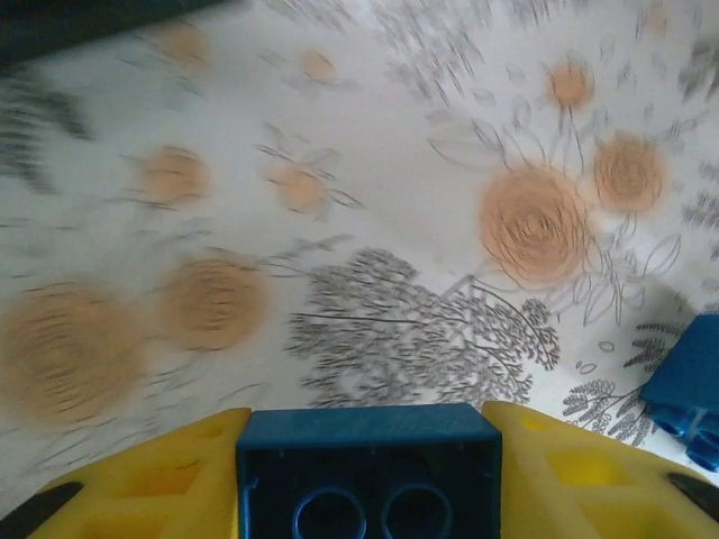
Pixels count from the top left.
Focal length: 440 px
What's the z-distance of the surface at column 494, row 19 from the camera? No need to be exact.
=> around 6 inches
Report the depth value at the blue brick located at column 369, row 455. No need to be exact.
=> around 3 inches
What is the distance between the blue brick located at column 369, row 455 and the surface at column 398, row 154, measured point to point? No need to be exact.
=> around 4 inches
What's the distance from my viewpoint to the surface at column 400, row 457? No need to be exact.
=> around 3 inches
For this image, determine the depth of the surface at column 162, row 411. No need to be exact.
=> around 5 inches
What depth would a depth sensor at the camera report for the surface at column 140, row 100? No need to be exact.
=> around 5 inches
